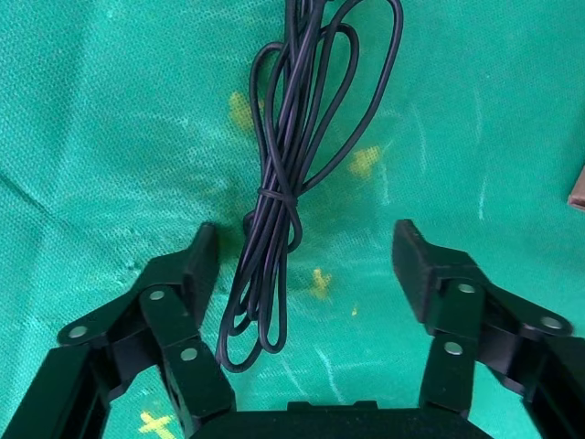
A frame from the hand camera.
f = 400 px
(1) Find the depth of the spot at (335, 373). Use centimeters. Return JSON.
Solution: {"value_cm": 20.0}
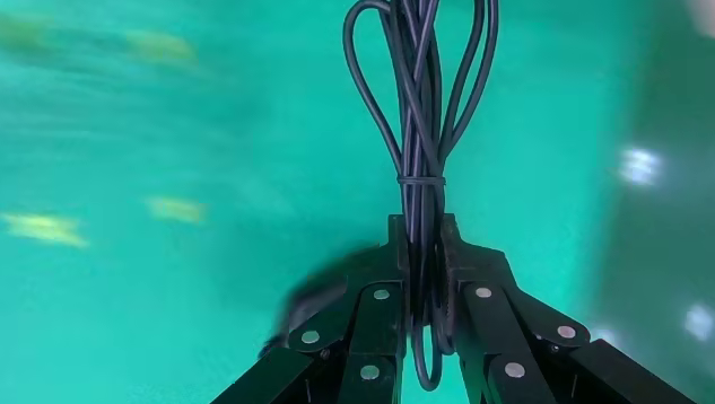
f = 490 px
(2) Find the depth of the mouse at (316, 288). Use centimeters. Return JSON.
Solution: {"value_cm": 28.5}
